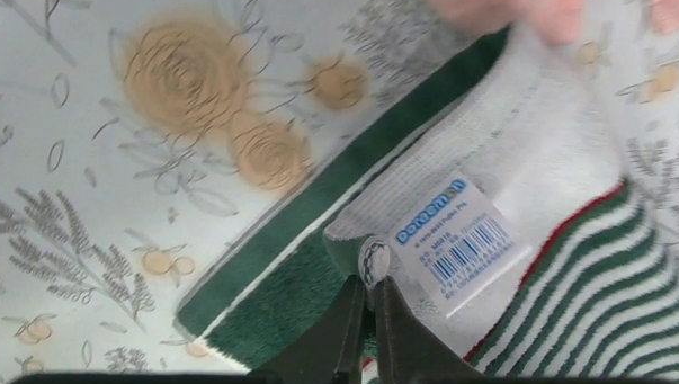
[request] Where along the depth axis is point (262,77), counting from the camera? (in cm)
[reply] 18.8 cm
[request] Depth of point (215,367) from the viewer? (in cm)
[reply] 23.2 cm
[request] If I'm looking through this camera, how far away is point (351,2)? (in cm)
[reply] 18.2 cm
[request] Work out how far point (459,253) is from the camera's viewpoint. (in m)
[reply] 0.151 m
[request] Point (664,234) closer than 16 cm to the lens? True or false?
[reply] false
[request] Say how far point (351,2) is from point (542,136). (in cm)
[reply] 8.5 cm
